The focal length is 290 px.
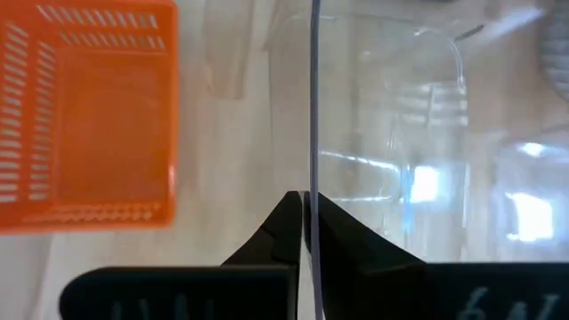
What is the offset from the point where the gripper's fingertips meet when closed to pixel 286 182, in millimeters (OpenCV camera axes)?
(-7, 2, 146)

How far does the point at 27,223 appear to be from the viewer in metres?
0.173

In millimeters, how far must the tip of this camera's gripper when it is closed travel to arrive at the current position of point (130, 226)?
125

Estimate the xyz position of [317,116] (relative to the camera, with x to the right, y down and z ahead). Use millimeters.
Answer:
(32, -39, 266)

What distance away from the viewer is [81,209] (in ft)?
0.681

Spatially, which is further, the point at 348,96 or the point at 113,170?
the point at 348,96

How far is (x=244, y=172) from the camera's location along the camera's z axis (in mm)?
250

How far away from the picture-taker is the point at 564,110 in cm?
31.2

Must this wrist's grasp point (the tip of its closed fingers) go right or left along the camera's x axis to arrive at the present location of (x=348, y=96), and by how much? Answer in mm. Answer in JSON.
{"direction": "right", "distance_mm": 52}

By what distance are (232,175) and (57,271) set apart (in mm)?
150

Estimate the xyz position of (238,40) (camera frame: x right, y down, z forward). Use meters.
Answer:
(-0.039, -0.107, 0.261)

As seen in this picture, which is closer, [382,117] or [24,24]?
[24,24]

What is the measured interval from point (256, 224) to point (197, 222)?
0.048 metres

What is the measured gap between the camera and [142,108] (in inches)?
9.43

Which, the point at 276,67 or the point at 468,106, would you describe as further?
the point at 468,106

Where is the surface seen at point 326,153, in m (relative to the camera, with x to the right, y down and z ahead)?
(0.040, -0.005, 0.263)

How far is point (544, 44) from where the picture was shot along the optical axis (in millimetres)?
310

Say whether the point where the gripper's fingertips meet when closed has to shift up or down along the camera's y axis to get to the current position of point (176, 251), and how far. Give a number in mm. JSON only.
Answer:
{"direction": "down", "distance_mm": 56}

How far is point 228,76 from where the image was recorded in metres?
0.256

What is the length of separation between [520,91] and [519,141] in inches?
2.17

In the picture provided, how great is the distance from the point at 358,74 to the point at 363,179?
0.328ft

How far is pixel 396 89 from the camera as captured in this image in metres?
0.282

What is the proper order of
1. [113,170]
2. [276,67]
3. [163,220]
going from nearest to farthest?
[163,220] → [113,170] → [276,67]

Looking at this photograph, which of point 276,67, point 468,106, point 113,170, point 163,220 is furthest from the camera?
point 468,106

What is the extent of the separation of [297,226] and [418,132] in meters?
0.245

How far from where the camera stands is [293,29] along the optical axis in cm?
27.1

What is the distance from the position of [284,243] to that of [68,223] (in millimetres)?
172
